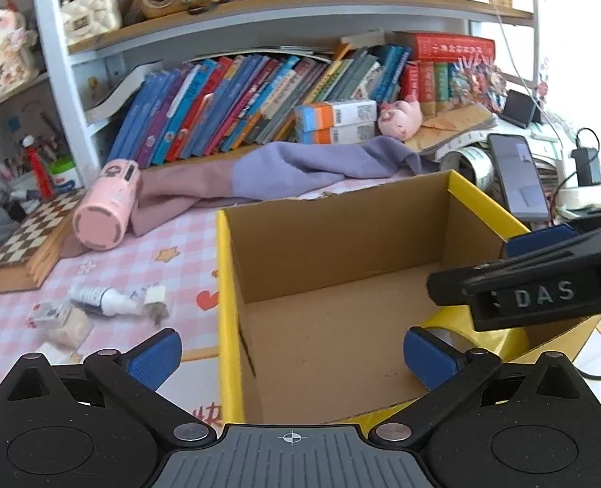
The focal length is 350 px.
How far off is point (x=350, y=184) from whoever took this picture? (in mm) -> around 593mm
How far off is point (x=338, y=440) from whoever took this picture? (in mm) -> around 58mm
How far off is point (x=254, y=367) from whoever took this picture? (in mm) -> around 303mm
